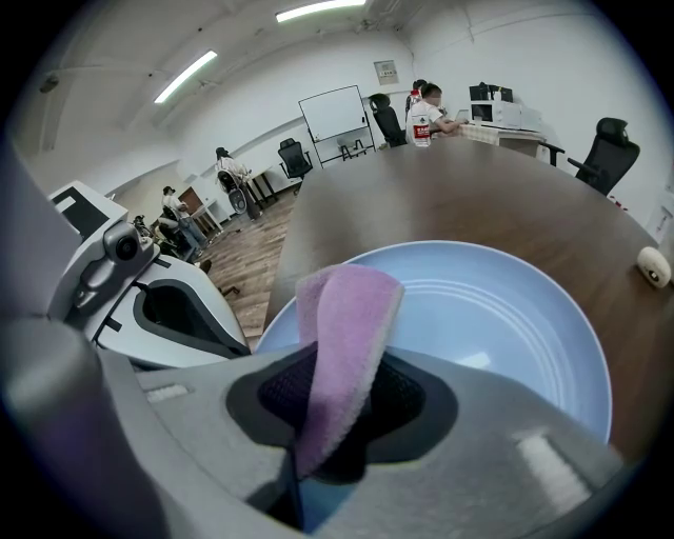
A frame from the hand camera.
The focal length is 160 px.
**how far away is the dark wooden table seen at (453,201) from the camera in this shot**
21.5 centimetres.

**I'm checking: the surface at (395,227) further than 9 centimetres from the camera?**
Yes.

**Hey, which is nearer the camera, the surface at (392,131) or the surface at (223,341)?**
The surface at (223,341).

